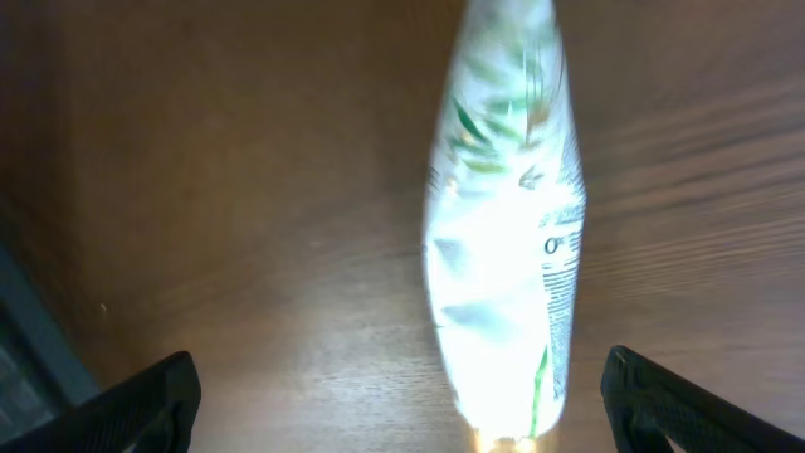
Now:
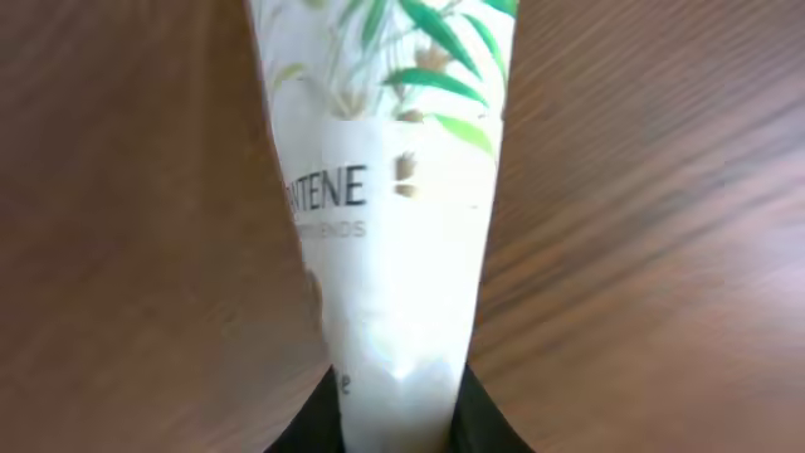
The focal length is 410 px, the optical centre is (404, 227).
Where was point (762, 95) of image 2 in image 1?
out of view
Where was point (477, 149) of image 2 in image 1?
moved
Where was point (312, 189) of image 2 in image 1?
moved
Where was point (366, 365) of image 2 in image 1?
moved
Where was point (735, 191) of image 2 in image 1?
out of view
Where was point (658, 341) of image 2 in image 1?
out of view
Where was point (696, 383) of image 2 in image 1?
out of view
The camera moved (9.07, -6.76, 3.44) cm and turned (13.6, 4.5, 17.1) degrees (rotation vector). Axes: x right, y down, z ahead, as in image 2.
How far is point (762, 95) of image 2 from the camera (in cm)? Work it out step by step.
Match in image 1: out of view, so can't triangulate
Depth by eye ~ 9.8 cm
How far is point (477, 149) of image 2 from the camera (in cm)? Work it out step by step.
Match in image 1: it moved, so can't triangulate
Depth by eye ~ 6.6 cm
